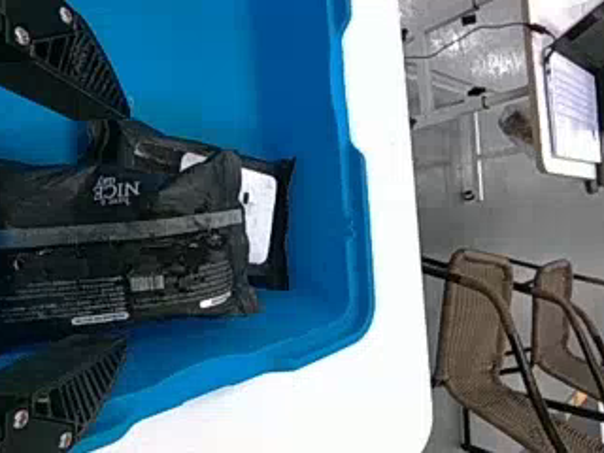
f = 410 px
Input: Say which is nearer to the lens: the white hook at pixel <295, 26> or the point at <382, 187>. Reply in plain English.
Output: I can't spot any white hook.
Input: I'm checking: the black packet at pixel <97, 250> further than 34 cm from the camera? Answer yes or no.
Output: No
